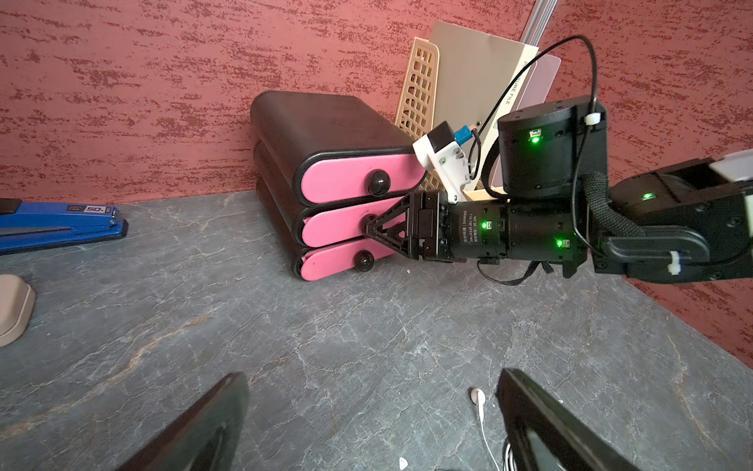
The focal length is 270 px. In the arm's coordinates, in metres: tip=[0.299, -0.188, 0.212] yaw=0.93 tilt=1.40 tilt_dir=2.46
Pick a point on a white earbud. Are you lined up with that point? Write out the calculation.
White earbud: at (477, 395)
Spot straight below the gripper: below the image
Offset right in the image ≈ 0.164 m
Offset up in the image ≈ 0.093 m
Image right, in the arm's axes = (cos(yaw), sin(yaw)) = (cos(0.93), sin(0.93)) = (0.598, 0.802)
Image up, in the arm's axes = (-sin(yaw), cos(yaw)) = (-0.802, 0.598)
Move = offset right × image right + offset up × image up = 0.164 × (0.598, 0.802) + 0.093 × (-0.802, 0.598) = (0.023, 0.187) m
Goal = tip + move = (0.299, -0.188) + (0.023, 0.187) = (0.322, -0.001) m
Length of the move = √(0.023² + 0.187²) = 0.188 m
Lined up (within 0.02 m)? 0.188 ≥ 0.02, so no
